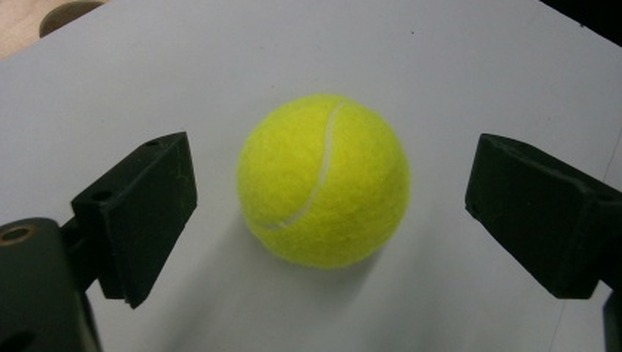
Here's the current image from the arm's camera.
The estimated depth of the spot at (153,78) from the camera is 17.2 cm.
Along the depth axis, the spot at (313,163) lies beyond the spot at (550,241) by 2.9 cm.
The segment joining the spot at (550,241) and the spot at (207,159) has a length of 13.8 cm.
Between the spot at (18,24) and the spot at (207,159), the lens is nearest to the spot at (207,159).
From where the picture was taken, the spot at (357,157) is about 9.8 cm away.
